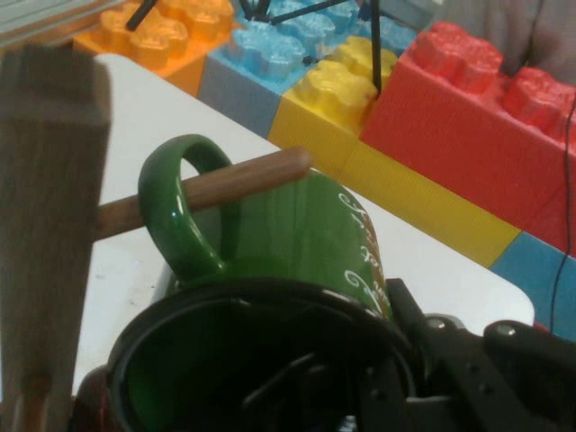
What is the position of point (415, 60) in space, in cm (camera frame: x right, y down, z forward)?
(19.3, -23.5, 83.3)

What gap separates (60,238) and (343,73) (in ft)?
2.957

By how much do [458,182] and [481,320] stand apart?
366 mm

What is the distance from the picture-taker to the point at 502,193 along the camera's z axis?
0.867 meters

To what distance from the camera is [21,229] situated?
13.5 cm

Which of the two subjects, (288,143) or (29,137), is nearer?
(29,137)

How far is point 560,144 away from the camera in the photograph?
797 mm

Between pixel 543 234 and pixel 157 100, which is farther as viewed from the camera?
pixel 543 234

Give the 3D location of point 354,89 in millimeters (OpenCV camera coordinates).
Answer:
(115, -222, 961)

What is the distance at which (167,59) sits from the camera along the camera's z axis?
35.19 inches

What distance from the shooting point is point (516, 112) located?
80.9cm

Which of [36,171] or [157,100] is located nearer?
[36,171]

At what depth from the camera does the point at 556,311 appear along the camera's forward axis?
0.944 metres

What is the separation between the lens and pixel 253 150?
2.094 feet

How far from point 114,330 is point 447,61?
0.623 meters

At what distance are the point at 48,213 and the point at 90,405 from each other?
12.7 centimetres

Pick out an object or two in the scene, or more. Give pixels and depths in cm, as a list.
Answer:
- wooden peg (225, 184): 14.2 cm

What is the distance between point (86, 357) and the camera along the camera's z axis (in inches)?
16.07
